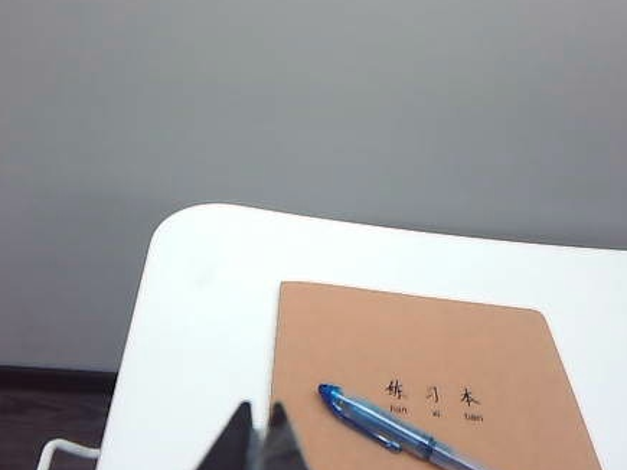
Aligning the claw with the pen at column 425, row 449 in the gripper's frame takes six centimetres right and twenty-one centimetres down.
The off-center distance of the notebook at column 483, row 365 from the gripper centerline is ten centimetres right.
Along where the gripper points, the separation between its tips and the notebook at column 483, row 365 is twenty-three centimetres.
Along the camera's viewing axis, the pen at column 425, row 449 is thirty-four centimetres out.
